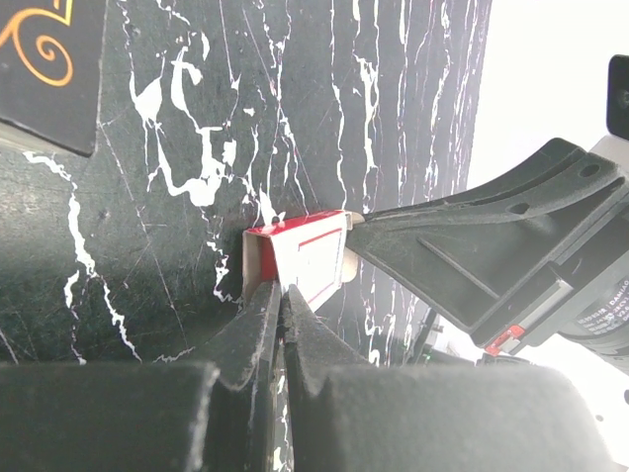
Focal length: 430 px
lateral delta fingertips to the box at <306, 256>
Approximately 1.0 centimeters right.
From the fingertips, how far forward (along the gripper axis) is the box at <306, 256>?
Roughly 1.5 centimeters.
